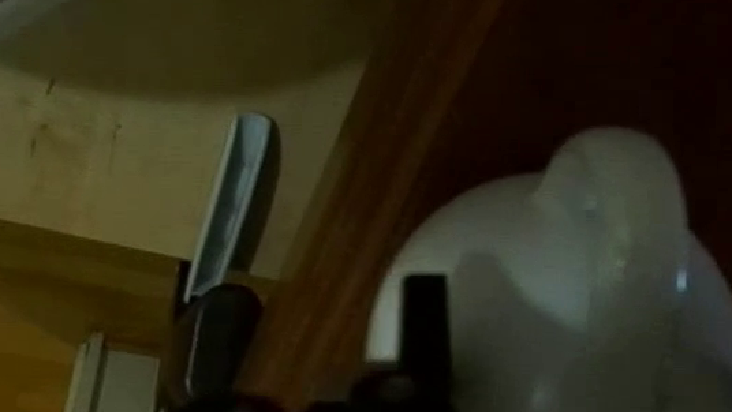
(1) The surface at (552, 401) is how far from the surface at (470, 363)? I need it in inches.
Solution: ~0.7 inches
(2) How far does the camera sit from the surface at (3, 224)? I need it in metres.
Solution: ~1.671 metres
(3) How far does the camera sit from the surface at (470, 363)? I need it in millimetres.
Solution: ~166 millimetres
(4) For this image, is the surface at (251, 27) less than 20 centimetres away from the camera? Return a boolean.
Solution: False
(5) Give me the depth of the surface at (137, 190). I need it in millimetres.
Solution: ~422 millimetres
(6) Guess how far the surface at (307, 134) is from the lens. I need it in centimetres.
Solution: ~40.2 centimetres
